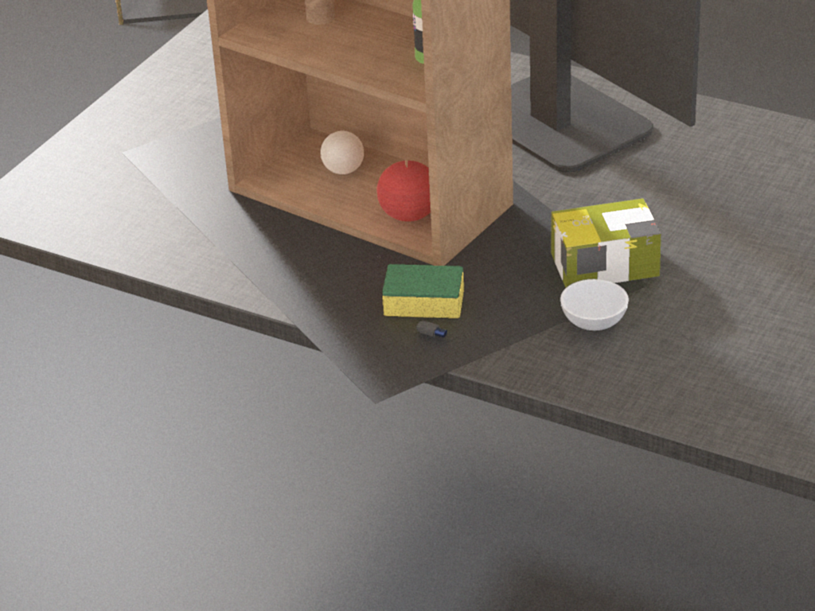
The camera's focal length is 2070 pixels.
[request] quick q: the ball seen at (342, 152) under 6.6 meters from the cam?
A) No B) Yes
[reply] B
[request] does the sponge seen at (423, 291) sit further than 5.6 meters away from the lens
A) No B) Yes
[reply] A
[request] From where this photo was taken, how far away is the box seen at (606, 243)?
A) 2.49 meters B) 1.25 meters C) 0.63 meters D) 0.31 meters
[reply] A
[request] Please tell me the depth of the bowl seen at (594, 304) as seen from the camera.
A) 1.26 meters B) 2.49 meters C) 4.92 meters D) 9.71 meters
[reply] B
[request] Is it the case that the point at (407, 485) lies farther from the camera than the point at (479, 127)?
A) Yes B) No
[reply] A
[request] how far away is the point at (298, 555) from the camera in this shot
A) 4.48 meters B) 3.08 meters
[reply] B
[request] Where along the depth axis is the point at (676, 68), counting from the camera?
A) 1.43 meters B) 4.64 meters C) 8.35 meters D) 2.58 meters
[reply] D
[request] Need the farther of the point at (291, 531) and the point at (645, 204) from the camera.
A) the point at (291, 531) B) the point at (645, 204)
[reply] A
